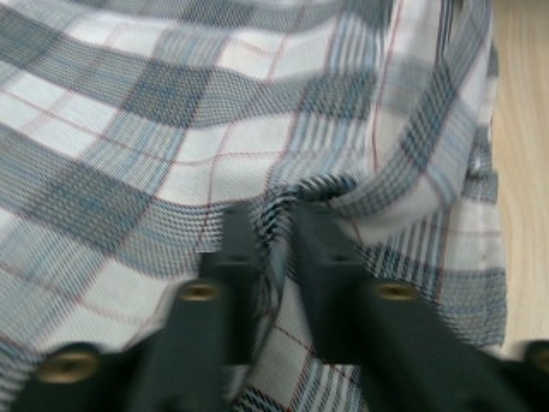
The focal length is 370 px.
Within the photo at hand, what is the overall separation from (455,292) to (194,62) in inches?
6.77

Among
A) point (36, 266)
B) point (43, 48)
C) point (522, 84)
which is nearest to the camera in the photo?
point (36, 266)

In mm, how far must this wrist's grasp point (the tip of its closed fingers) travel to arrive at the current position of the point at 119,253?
69

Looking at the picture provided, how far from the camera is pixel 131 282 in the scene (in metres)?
0.131

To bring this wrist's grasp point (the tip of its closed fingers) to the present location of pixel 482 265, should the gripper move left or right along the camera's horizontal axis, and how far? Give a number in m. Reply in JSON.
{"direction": "right", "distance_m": 0.075}

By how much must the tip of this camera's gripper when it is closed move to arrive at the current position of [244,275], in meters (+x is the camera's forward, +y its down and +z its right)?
(-0.033, 0.007, -0.006)

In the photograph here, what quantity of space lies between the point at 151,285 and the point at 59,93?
0.425 ft

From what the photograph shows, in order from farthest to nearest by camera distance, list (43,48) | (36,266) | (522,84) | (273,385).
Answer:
(522,84) → (43,48) → (36,266) → (273,385)

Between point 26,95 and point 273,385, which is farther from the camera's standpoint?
point 26,95

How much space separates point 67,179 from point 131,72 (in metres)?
0.072

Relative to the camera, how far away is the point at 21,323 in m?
0.103

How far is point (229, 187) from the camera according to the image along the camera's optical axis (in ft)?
0.523

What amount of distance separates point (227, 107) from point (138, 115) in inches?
1.81

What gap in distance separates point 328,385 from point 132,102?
0.162 meters

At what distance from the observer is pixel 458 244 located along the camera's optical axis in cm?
14.6

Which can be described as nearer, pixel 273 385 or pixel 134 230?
pixel 273 385

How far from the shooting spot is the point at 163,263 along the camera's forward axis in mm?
131

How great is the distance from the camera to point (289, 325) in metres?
0.109

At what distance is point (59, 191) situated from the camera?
0.514 feet

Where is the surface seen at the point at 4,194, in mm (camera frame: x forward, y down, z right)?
(153, -5, -119)

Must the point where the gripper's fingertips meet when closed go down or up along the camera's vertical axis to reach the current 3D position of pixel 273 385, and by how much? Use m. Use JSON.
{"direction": "down", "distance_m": 0.038}

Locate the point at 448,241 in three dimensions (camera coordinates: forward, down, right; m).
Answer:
(0.147, 0.013, 0.065)

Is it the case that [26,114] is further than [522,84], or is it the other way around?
[522,84]

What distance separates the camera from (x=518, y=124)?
20.4 cm

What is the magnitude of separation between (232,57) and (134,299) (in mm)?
151

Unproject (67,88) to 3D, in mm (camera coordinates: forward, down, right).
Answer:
(189, -63, -110)

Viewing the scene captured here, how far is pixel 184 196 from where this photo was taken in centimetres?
16.2
